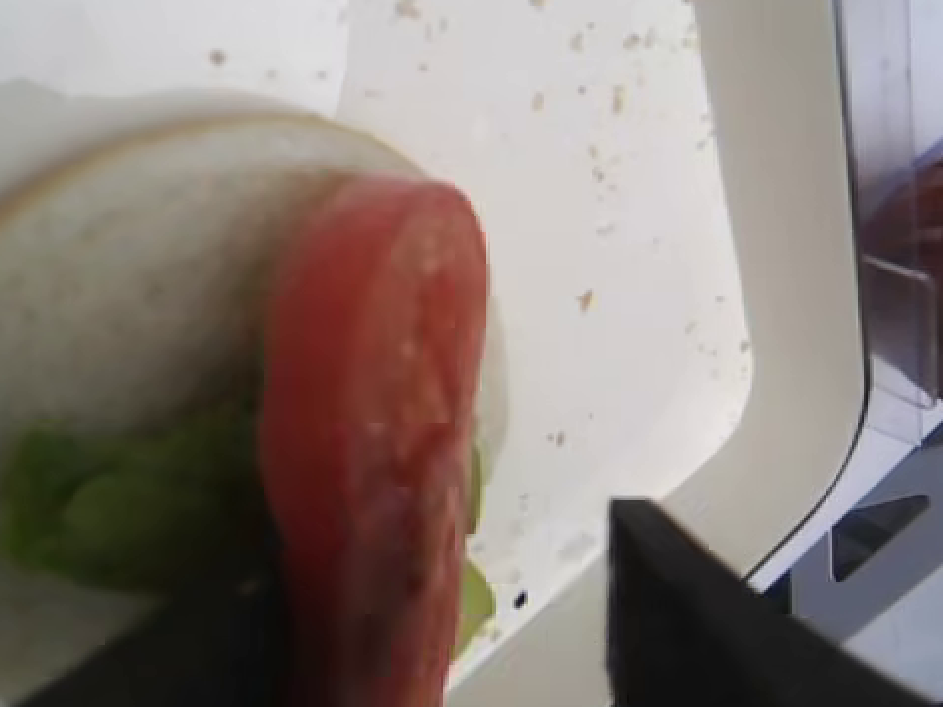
- the lettuce offset from gripper (L/R) (centimeters; positive means left): 4.2
- the lettuce vert. offset from the gripper axis, wrist cam (centimeters; use signs: + is down): -0.9
